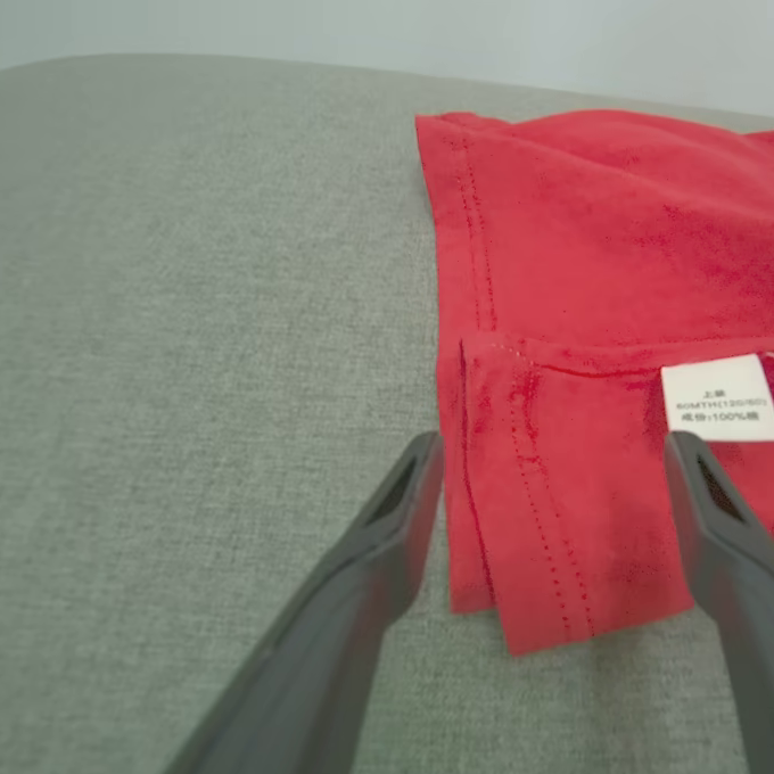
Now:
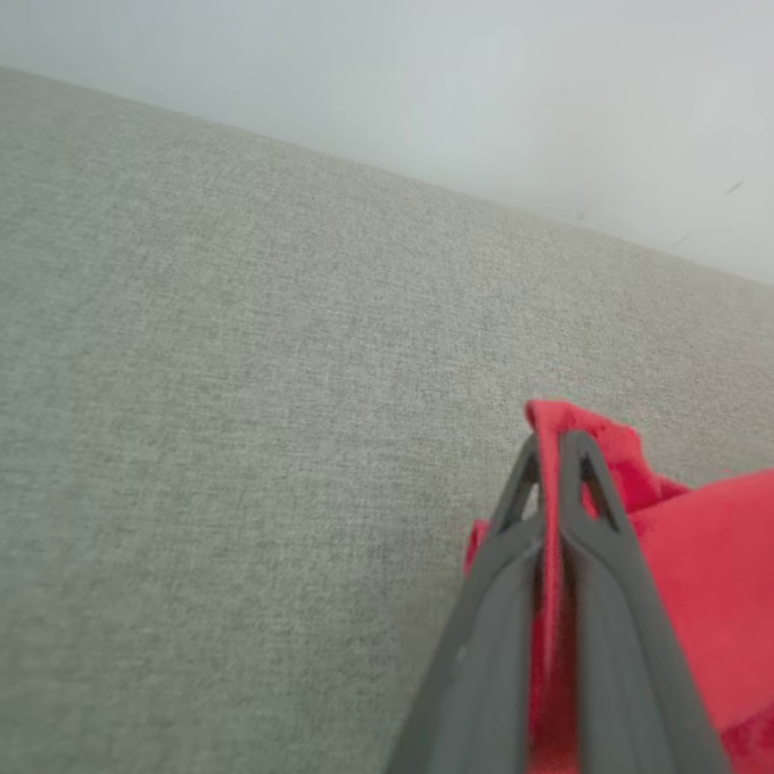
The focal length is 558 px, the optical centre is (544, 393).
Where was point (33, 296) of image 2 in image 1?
[268, 137]
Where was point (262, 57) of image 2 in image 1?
[400, 27]
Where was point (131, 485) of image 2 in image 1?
[331, 210]
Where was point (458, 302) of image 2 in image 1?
hidden
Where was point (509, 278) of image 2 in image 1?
hidden
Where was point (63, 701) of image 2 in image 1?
[299, 291]
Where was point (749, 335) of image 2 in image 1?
out of view
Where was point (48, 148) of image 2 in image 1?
[266, 77]
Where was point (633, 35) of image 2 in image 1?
out of view
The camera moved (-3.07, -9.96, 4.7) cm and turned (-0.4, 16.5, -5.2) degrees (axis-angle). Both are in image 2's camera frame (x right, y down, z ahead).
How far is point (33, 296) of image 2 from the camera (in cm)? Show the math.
Same point in image 1: (268, 137)
Lens distortion: too large to triangulate
Depth by eye ~ 14.9 cm
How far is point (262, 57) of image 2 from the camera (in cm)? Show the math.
Same point in image 1: (400, 27)
Lens distortion: too large to triangulate
Depth by eye ~ 34.1 cm
